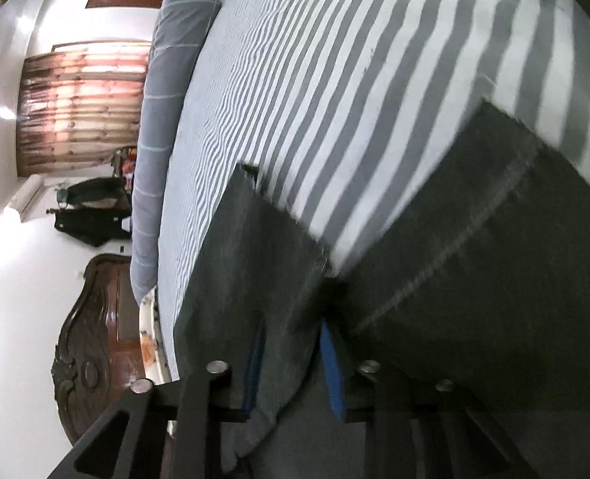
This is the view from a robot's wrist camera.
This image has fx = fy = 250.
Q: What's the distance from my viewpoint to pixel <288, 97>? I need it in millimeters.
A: About 154 mm.
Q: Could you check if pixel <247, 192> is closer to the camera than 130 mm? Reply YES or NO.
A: NO
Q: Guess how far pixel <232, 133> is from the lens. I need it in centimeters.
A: About 24.1 cm.
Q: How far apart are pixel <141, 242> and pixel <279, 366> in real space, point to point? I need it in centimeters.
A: It comes to 112.2 cm.
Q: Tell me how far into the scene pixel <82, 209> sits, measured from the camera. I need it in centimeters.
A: The depth is 183.4 cm.
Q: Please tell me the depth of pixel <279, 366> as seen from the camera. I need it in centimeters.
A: Pixel <279, 366> sits about 13.4 cm away.
